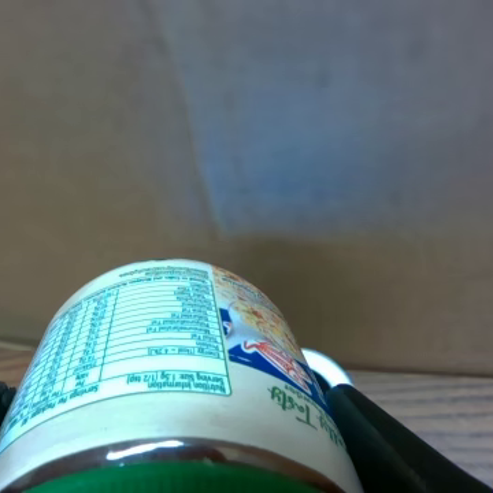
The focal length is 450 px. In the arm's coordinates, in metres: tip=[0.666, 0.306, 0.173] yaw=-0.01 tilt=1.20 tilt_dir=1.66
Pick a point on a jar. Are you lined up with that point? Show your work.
Jar: pixel (173, 344)
Going straight down, the gripper lands at: (180, 407)
Offset right in the image: about 0.005 m
Offset up in the image: about 0.001 m
Image right, in the arm's axes = (cos(yaw), sin(yaw)) = (cos(-0.01), sin(-0.01)) = (1.000, -0.010)
Image up, in the arm's axes = (-sin(yaw), cos(yaw)) = (0.010, 1.000)
Move = offset right * image right + offset up * image up = 0.005 * (1.000, -0.010) + 0.001 * (0.010, 1.000) = (0.005, 0.001) m
Goal = tip + move = (0.666, 0.306) + (0.005, 0.001) = (0.671, 0.307) m
Distance to move = sqrt(0.005^2 + 0.001^2) = 0.005 m
Lined up (within 0.02 m)? 0.005 < 0.02, so yes
